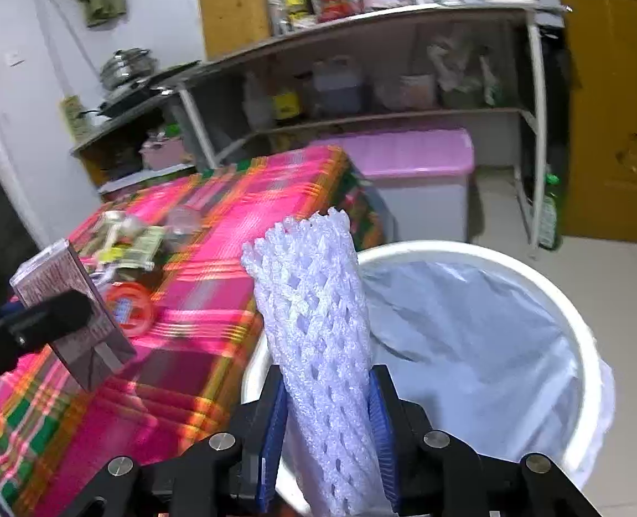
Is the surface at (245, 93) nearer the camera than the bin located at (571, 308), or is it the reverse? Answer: the bin located at (571, 308)
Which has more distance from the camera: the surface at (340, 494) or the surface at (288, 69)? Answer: the surface at (288, 69)
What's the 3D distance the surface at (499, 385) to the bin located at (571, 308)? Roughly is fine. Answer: around 10 cm
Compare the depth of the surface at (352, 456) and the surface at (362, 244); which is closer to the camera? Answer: the surface at (352, 456)
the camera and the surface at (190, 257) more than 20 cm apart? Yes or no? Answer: yes
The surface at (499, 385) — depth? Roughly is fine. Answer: around 26 cm
